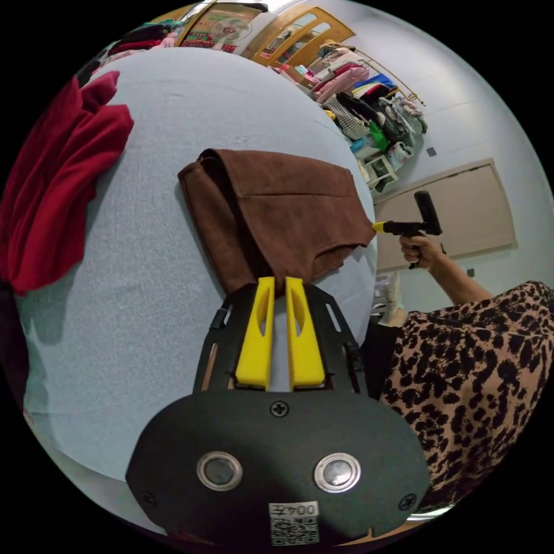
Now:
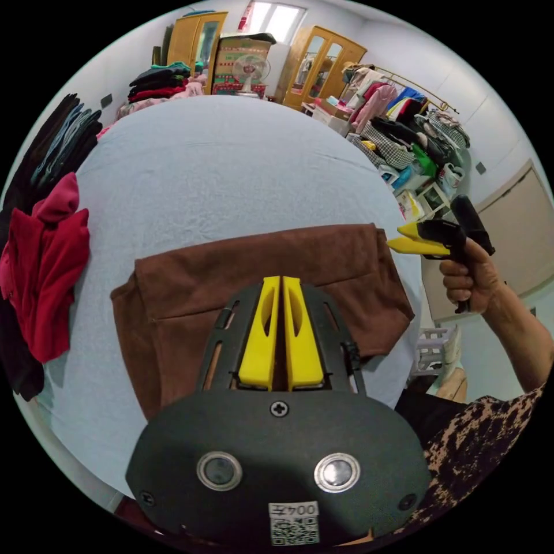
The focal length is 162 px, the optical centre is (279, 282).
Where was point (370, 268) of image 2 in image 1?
[346, 194]
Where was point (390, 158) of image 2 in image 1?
[347, 128]
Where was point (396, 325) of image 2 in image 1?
[364, 230]
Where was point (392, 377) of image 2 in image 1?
[365, 267]
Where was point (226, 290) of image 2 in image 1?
[281, 182]
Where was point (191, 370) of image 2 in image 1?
[266, 233]
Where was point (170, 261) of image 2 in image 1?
[242, 154]
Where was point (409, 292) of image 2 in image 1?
[365, 218]
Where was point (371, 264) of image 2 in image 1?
[346, 192]
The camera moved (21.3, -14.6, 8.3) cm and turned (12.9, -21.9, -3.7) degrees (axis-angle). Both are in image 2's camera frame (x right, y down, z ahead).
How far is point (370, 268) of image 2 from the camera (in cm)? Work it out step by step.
Match in image 1: (346, 194)
Lens distortion: too large to triangulate
Depth by eye ≈ 32.6 cm
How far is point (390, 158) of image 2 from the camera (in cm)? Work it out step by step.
Match in image 1: (347, 128)
Lens distortion: too large to triangulate
Depth by eye ≈ 121.2 cm
